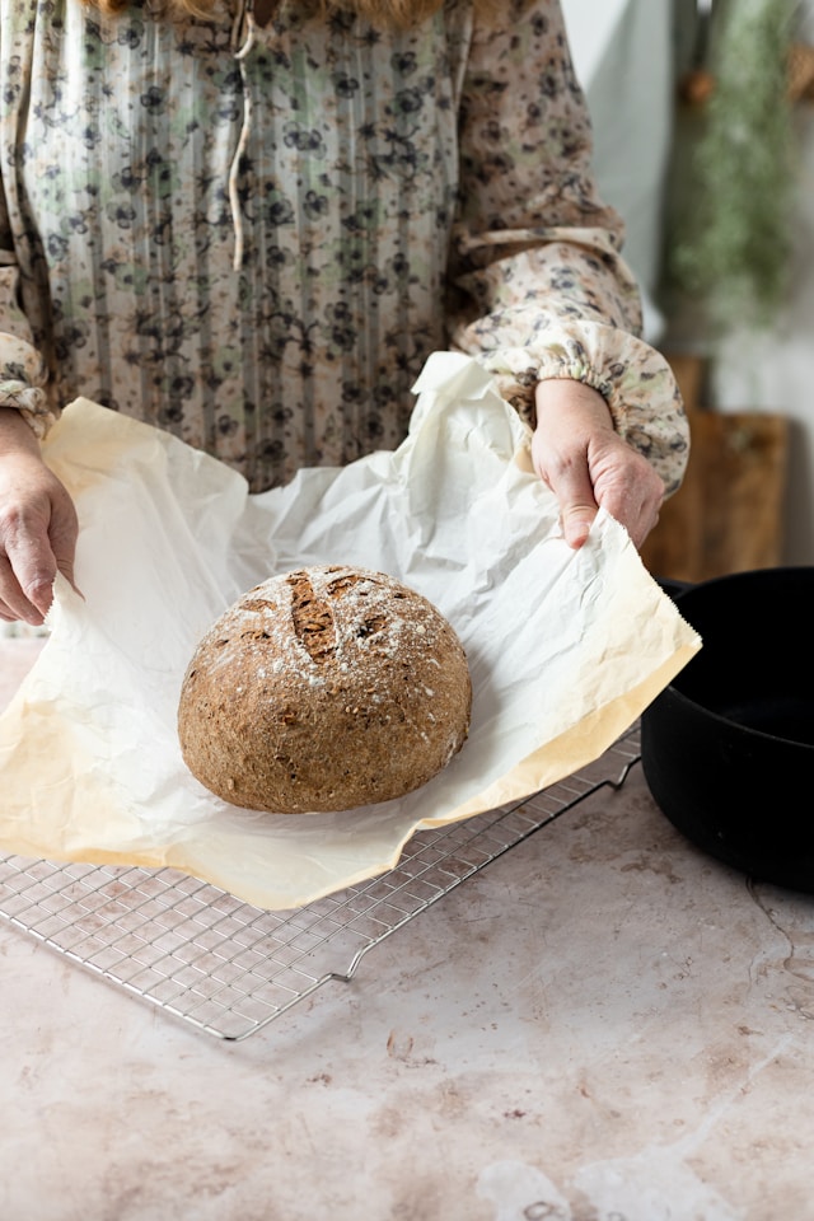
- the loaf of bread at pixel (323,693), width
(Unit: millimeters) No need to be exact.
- Approximately 180 millimetres
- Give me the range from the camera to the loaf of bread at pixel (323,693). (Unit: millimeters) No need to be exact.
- Approximately 1078 millimetres
